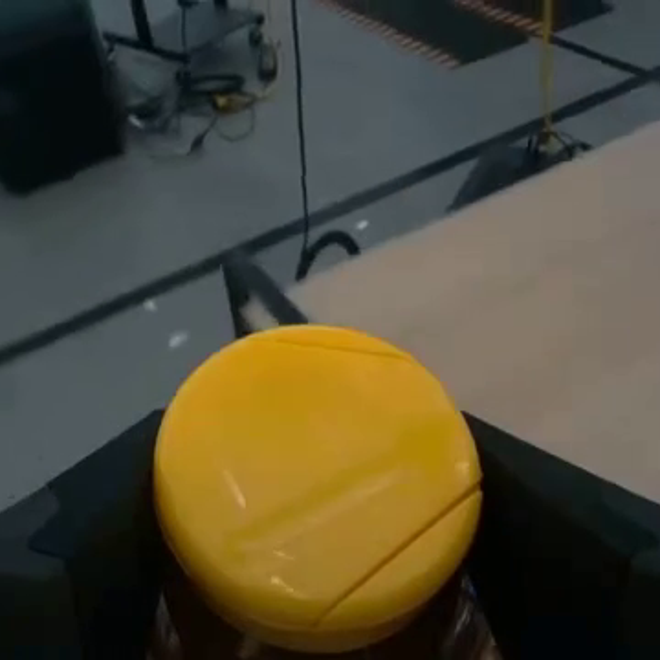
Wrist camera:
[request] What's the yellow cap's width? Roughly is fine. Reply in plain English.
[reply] It's about 2 inches across.
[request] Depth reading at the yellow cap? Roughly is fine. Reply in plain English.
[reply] The depth is 3 inches.
